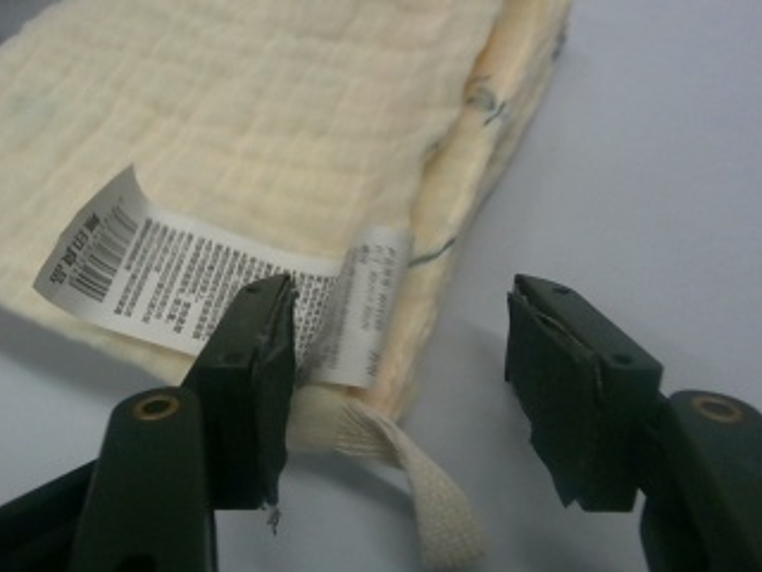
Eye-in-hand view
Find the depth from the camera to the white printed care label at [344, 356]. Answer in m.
0.095m
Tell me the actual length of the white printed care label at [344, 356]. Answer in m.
0.032m
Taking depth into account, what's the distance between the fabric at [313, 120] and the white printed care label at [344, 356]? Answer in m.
0.090m
